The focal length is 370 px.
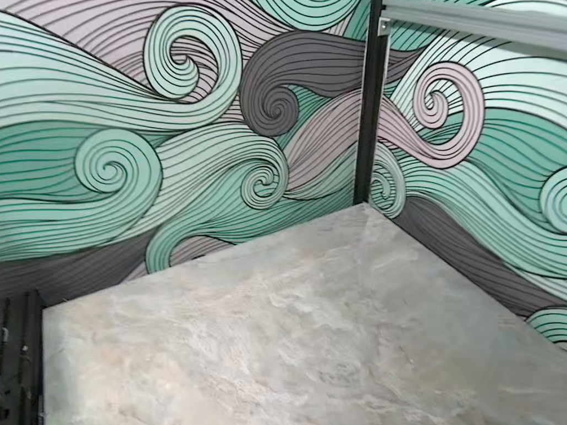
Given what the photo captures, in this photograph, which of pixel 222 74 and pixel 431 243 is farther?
pixel 431 243

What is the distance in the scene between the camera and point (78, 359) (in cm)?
55.6

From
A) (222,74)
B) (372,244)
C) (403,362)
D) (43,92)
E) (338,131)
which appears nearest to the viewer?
(403,362)

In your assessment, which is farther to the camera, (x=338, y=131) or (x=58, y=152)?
(x=338, y=131)

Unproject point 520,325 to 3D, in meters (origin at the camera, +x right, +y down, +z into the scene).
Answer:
(0.386, 0.174, 0.590)

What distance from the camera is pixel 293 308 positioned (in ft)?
2.08

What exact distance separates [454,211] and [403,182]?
139 mm

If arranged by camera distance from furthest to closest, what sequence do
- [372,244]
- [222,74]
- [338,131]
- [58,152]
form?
1. [338,131]
2. [372,244]
3. [222,74]
4. [58,152]

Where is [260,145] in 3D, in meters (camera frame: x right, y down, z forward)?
(-0.045, -0.127, 0.784)

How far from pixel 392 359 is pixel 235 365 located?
0.776ft

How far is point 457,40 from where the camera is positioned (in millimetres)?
646

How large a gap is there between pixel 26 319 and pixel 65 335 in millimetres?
88

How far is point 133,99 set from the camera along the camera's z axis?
638 millimetres

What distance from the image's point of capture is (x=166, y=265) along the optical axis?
2.615 ft

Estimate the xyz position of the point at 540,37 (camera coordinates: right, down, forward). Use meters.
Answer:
(0.338, -0.213, 0.512)

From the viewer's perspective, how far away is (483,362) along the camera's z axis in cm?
53.5

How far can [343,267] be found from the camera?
72.1cm

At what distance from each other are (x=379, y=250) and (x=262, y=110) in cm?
35.4

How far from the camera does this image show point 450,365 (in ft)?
1.74

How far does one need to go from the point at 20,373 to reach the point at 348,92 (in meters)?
0.76

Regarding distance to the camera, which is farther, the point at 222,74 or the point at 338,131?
the point at 338,131

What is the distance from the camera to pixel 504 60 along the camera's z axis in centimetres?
58.1

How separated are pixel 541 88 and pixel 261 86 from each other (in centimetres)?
45.1
